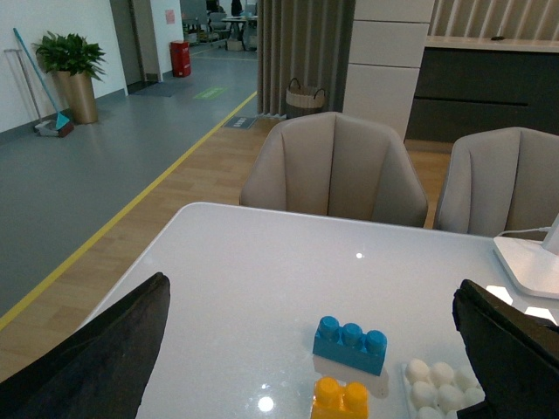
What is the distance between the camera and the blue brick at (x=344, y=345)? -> 17.8 in
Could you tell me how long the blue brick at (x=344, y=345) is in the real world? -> 3.6 in
